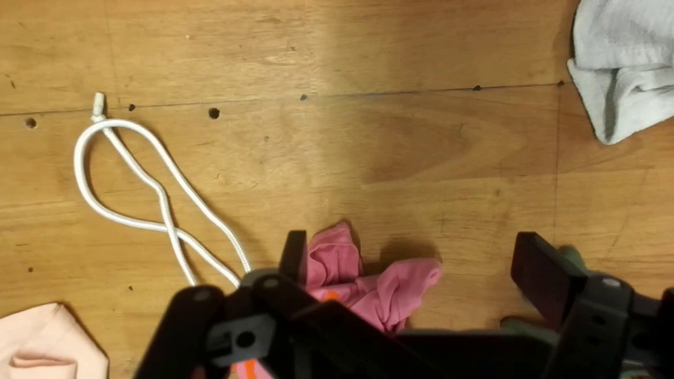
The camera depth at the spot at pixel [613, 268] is 34.5 cm.
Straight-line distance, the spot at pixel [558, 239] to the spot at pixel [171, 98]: 35.8 cm.
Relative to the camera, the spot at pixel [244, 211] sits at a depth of 34.2 cm.
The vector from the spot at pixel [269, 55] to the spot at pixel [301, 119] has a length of 5.9 cm.
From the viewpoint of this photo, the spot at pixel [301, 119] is 32.9 cm away.
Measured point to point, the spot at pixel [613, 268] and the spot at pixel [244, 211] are 33.2 cm apart.
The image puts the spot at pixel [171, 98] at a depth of 32.8 cm.
